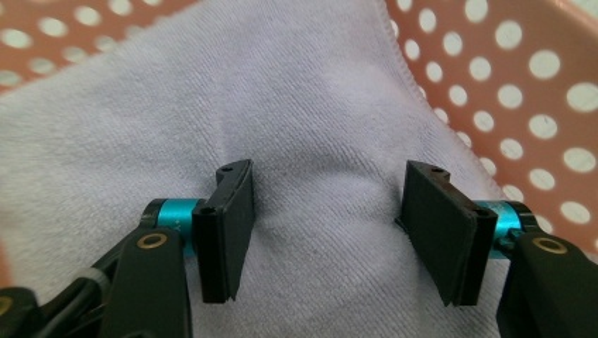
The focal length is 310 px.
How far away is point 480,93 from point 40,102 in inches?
7.08

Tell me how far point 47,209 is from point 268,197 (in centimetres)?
7.6

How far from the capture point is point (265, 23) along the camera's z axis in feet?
0.45

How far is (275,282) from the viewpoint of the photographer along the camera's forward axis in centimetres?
9.8

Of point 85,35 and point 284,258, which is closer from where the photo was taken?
point 284,258

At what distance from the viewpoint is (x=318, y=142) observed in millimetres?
111

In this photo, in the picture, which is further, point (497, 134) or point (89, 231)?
point (497, 134)

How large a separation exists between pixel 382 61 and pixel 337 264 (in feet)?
0.34

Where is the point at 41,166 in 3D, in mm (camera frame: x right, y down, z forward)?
(-94, -1, 111)

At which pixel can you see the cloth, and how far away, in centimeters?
[296, 99], 11.7 centimeters

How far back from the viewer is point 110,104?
125 mm

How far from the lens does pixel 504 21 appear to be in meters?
0.11

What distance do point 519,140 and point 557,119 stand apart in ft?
0.05

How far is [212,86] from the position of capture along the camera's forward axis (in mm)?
130

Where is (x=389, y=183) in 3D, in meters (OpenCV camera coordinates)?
(0.034, 0.006, 0.116)

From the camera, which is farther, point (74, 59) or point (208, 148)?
point (74, 59)

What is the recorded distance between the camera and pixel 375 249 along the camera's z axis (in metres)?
0.10

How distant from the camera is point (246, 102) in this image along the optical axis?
0.404 ft
